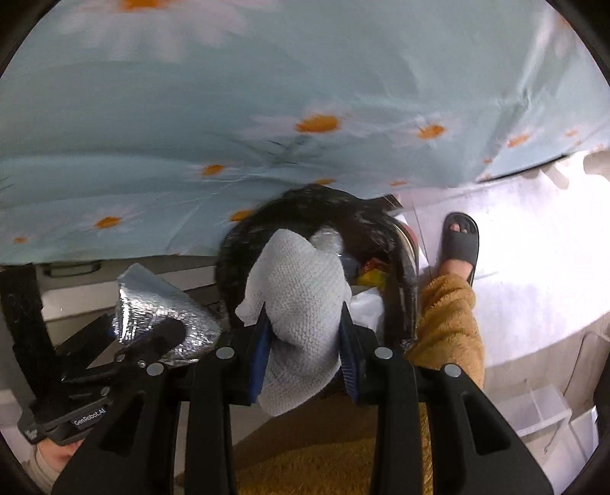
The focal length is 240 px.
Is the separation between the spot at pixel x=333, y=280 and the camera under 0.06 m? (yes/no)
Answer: no
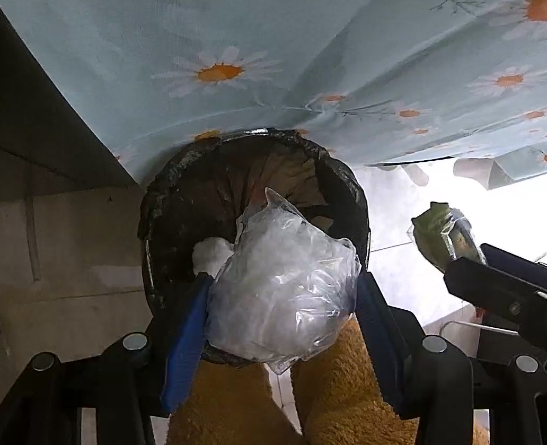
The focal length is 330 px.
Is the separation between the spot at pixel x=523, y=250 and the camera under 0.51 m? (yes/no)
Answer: no
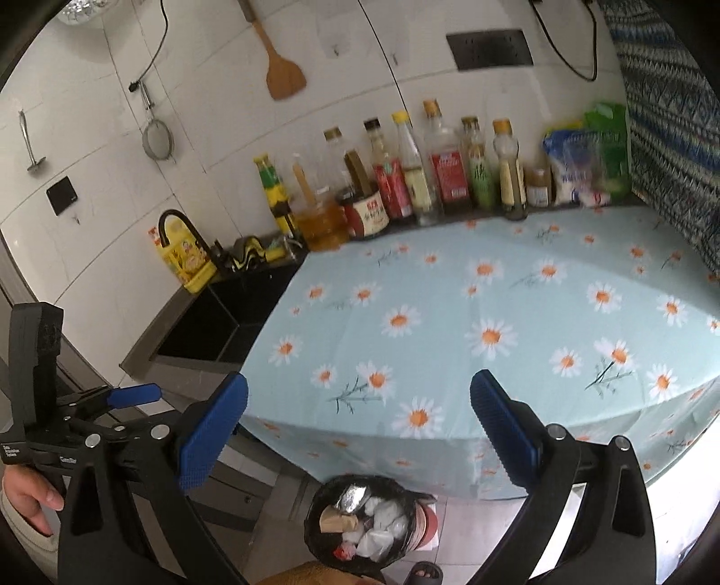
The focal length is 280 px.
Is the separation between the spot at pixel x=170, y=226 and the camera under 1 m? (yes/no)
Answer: yes
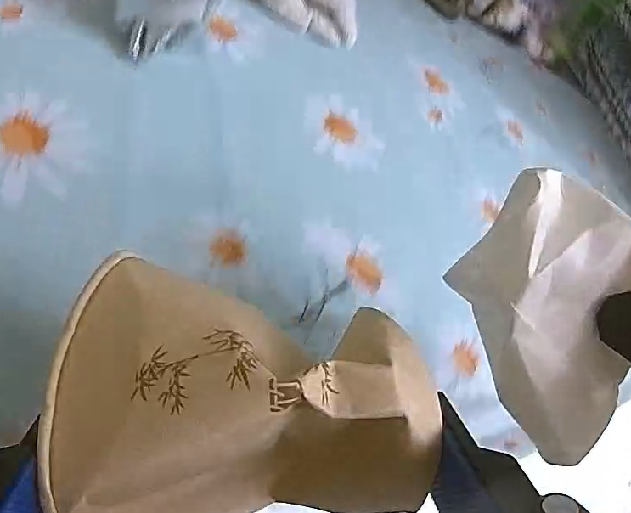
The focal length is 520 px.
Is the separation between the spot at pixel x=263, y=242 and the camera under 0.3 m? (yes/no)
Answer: yes
